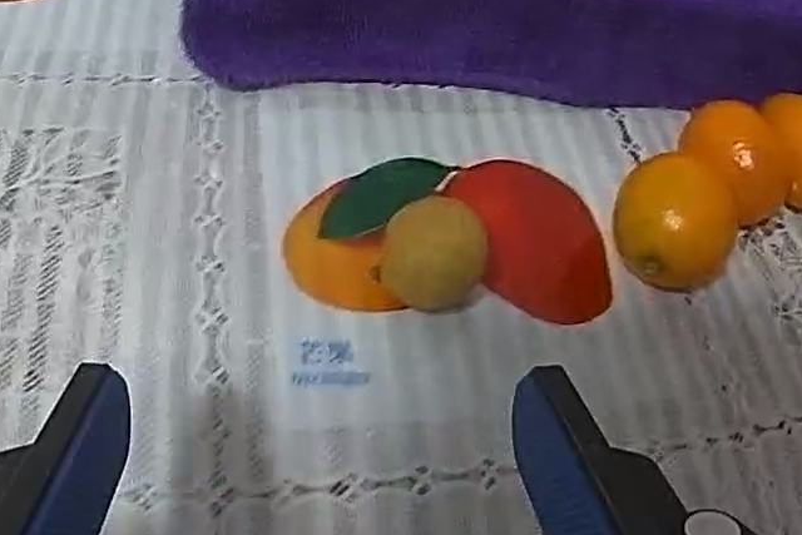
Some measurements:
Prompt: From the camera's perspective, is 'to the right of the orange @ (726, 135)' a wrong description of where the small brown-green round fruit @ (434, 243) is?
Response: Yes

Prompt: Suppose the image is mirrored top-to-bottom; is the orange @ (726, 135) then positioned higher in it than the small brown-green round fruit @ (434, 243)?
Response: No

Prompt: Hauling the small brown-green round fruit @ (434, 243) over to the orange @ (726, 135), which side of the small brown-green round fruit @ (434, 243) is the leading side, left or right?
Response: Right

